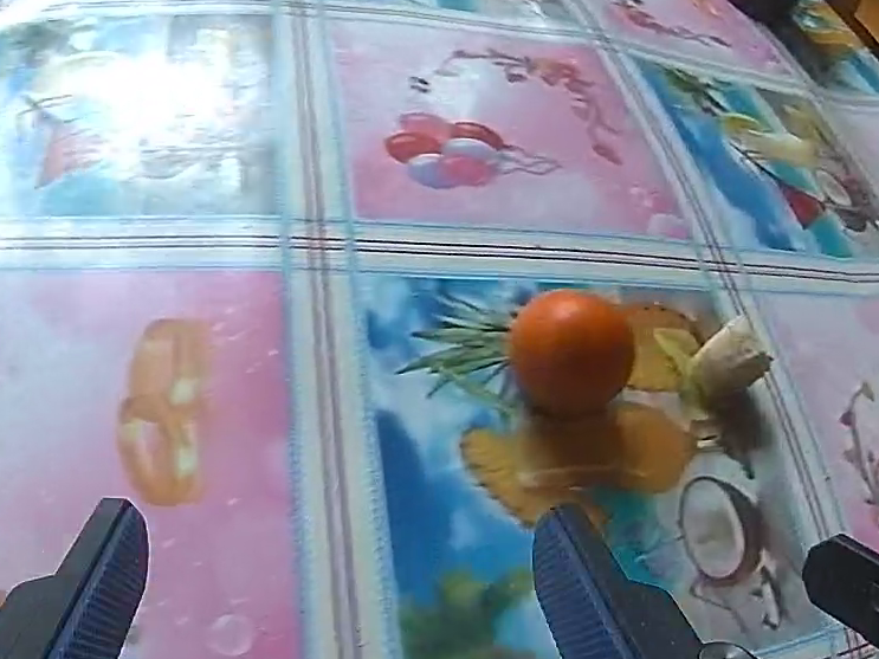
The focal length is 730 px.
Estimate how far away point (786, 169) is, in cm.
28.9
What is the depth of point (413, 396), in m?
0.196
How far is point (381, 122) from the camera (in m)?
0.258
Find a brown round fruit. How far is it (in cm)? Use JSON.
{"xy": [573, 344], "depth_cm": 17.7}
